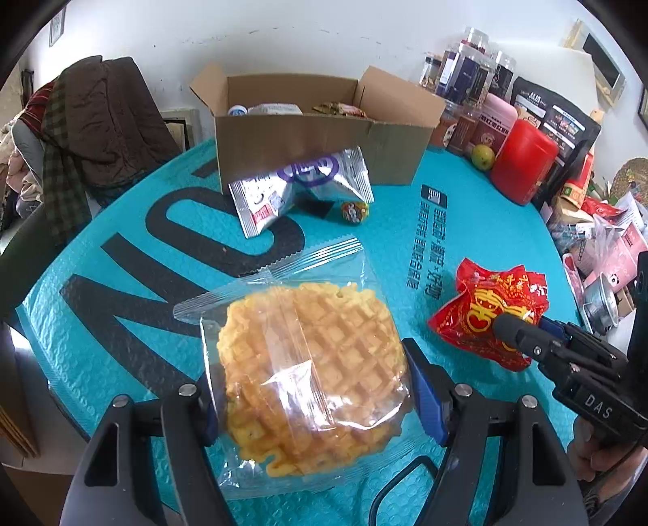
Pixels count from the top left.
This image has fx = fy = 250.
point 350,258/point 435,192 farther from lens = point 435,192
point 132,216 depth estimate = 0.192 m
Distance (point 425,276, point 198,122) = 0.896 m
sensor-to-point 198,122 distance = 0.682 m
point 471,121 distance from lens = 0.352 m
